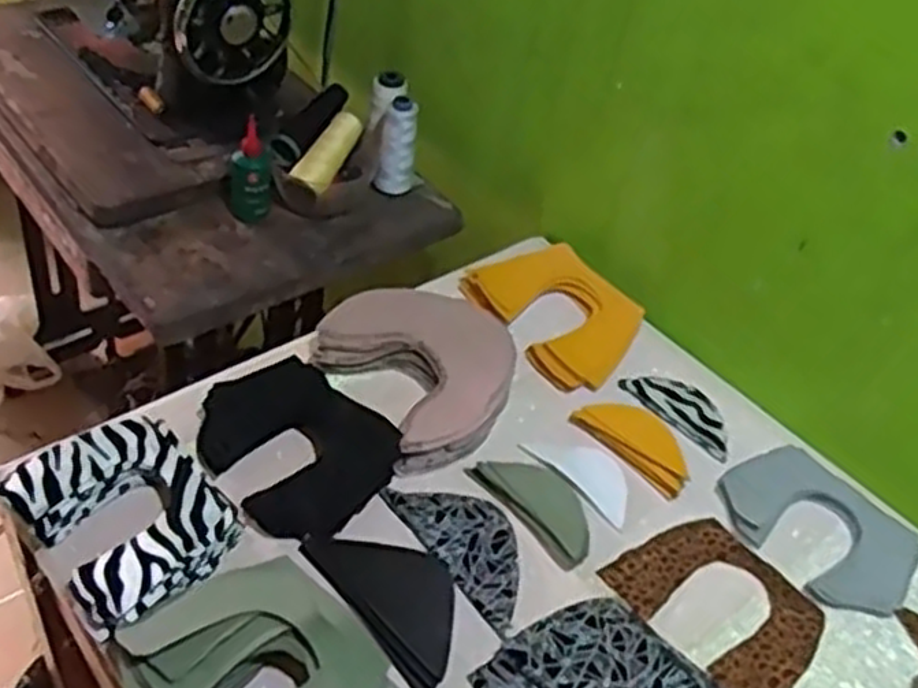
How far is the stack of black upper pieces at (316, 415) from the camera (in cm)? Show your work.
Endpoints: (216, 384), (347, 523)
Real size ≈ 15.9 cm
Apparent size = sqrt((347 - 216)^2 + (523 - 384)^2) = 191 px
Focal length ≈ 940 px
Distance from the camera = focal length * real size / apparent size = 940 * 15.9 / 191 = 78.3 cm
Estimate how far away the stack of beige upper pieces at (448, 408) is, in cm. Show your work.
Endpoints: (311, 360), (517, 360)
Real size ≈ 18.9 cm
Apparent size = 517 - 311 = 206 px
Distance from the camera = focal length * real size / apparent size = 940 * 18.9 / 206 = 86.2 cm
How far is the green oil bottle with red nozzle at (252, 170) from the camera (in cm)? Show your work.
Endpoints: (250, 115), (249, 224)
Real size ≈ 11.6 cm
Apparent size = sqrt((250 - 249)^2 + (224 - 115)^2) = 109 px
Distance from the camera = focal length * real size / apparent size = 940 * 11.6 / 109 = 100.0 cm
